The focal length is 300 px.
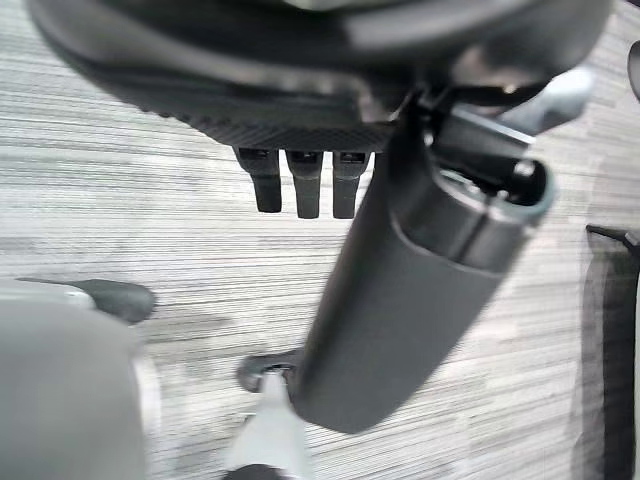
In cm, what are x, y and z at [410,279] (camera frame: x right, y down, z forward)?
(1.4, 0.5, 5.6)

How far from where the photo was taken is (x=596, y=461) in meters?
0.882

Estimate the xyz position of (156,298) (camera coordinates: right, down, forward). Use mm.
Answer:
(-318, 85, 542)

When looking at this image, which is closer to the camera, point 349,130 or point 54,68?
point 349,130

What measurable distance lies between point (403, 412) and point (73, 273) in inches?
27.82

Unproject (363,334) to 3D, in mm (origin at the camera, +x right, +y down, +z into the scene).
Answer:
(6, 17, 63)

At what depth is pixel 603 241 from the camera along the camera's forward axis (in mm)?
954

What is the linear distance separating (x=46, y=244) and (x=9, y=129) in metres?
0.198

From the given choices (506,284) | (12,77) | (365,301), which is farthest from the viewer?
(506,284)

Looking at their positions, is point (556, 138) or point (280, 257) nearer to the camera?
point (280, 257)

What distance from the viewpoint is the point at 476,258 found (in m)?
0.053

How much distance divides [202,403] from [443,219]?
639 mm

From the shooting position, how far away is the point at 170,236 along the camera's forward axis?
0.555m

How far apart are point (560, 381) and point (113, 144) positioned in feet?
3.984

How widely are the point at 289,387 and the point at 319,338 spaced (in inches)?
0.92

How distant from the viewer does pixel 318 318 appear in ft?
0.237

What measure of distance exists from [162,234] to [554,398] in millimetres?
1071

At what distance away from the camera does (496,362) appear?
2.578 feet

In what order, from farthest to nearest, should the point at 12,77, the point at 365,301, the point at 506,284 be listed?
the point at 506,284, the point at 12,77, the point at 365,301

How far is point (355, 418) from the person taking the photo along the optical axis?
72 millimetres

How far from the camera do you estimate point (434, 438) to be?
0.714 m

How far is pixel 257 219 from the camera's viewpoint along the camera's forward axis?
1.989 ft

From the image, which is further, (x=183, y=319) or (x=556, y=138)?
(x=556, y=138)
